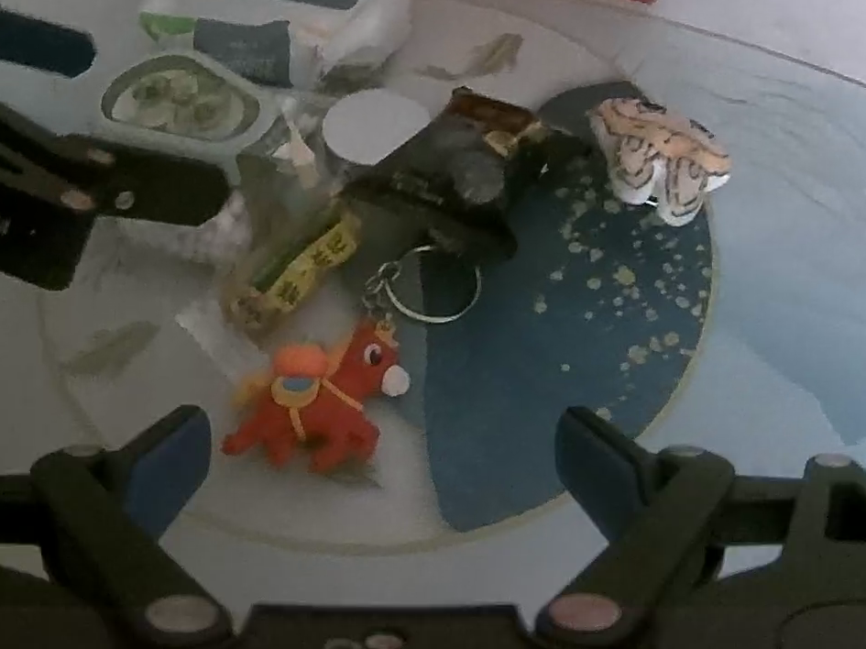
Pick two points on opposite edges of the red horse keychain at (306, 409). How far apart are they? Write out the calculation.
Actual span: about 5.5 cm
Endpoints: (225, 438), (408, 375)
Span in the image = sqrt((408 - 225)^2 + (438 - 375)^2) = 194 px
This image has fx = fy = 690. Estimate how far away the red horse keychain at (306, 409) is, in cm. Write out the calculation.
Distance from the camera = focal length * actual span / span in the image = 690 * 5.5 / 194 = 19.6 cm
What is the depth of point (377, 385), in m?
0.193
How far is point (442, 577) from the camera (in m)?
0.166
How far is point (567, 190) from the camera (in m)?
0.239
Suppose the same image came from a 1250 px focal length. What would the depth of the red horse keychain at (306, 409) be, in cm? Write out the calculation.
Distance from the camera = focal length * actual span / span in the image = 1250 * 5.5 / 194 = 35.4 cm
